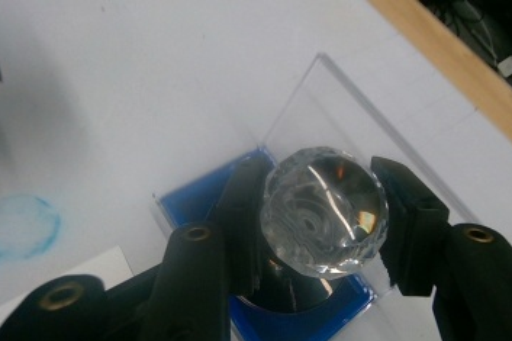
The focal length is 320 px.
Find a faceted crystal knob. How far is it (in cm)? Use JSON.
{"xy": [332, 231], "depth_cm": 8.3}
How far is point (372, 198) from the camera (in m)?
0.09
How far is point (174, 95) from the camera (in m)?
0.26
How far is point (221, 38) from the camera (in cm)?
30.2
